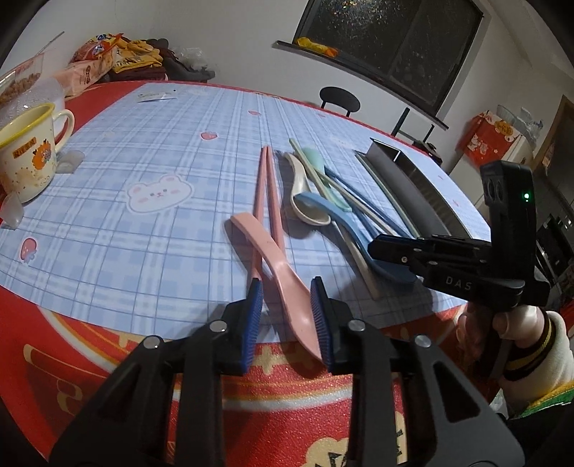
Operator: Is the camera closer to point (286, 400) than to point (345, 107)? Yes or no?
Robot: yes
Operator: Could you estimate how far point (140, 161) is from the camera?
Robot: 203 millimeters
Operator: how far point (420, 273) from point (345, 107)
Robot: 1226 millimeters
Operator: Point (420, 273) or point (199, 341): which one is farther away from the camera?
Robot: point (420, 273)
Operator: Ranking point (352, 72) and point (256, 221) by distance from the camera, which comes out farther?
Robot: point (352, 72)
